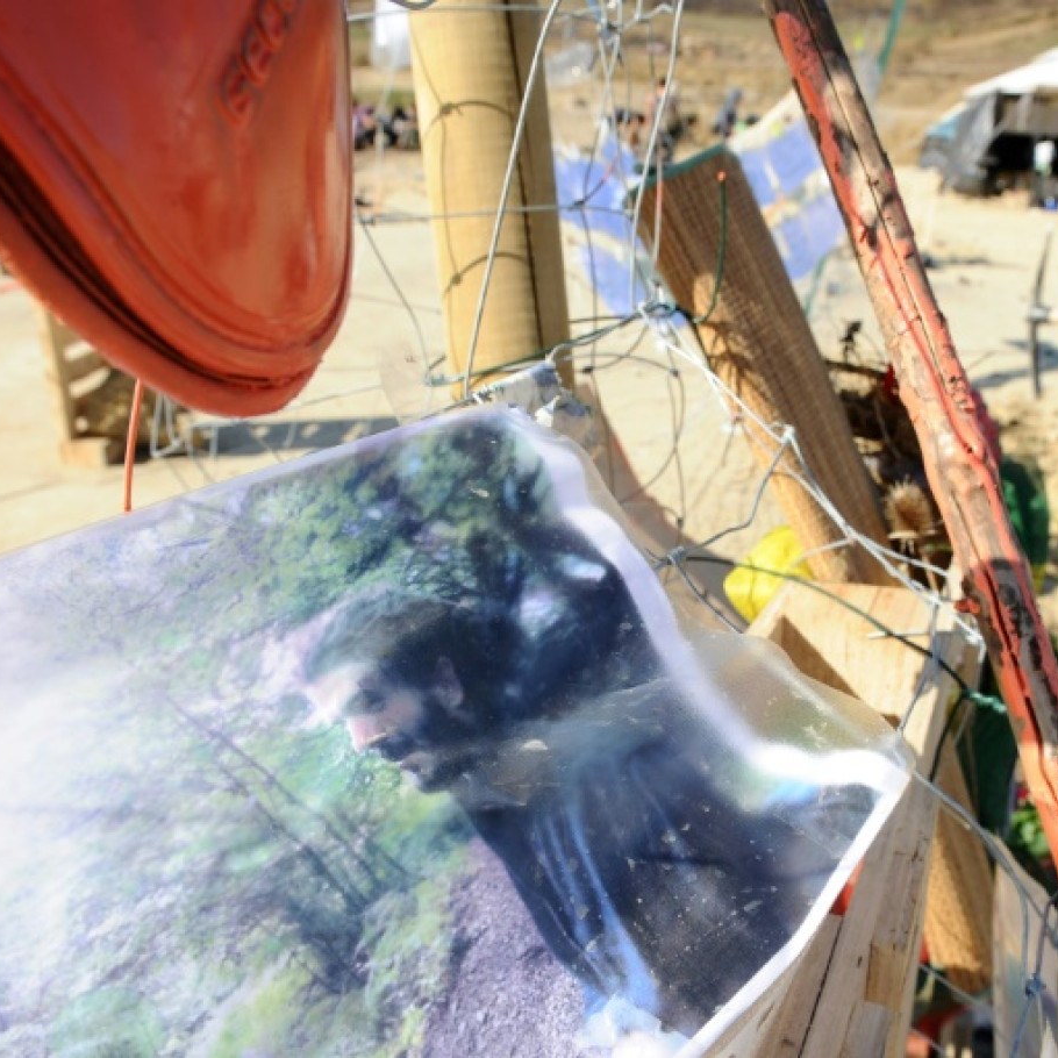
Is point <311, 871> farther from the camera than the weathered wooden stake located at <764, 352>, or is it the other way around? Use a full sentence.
Of point <311, 871> and the weathered wooden stake located at <764, 352>, the one sitting further away is the weathered wooden stake located at <764, 352>.
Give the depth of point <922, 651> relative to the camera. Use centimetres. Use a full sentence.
The estimated depth of point <922, 651> from the camera is 151.6 cm.
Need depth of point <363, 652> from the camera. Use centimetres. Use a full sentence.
Along the camera's viewing axis, point <363, 652> is 118.1 cm out.
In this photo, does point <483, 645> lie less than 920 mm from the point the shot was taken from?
no
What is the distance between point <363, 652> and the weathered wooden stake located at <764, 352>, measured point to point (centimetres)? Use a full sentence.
The segment joining point <363, 652> and the weathered wooden stake located at <764, 352> has a length of 69.5 cm.
